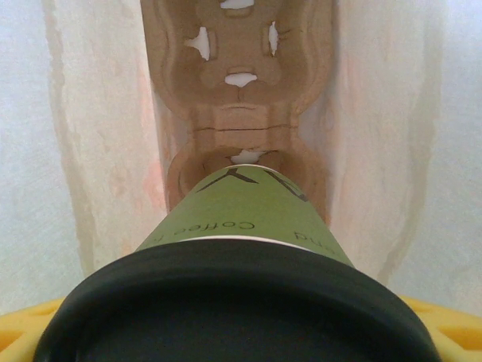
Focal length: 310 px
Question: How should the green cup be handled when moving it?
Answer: Keep it upright and don't squeeze hard

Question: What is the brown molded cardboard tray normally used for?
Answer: Carrying drinks

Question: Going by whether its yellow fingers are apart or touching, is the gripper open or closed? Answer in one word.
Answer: Open

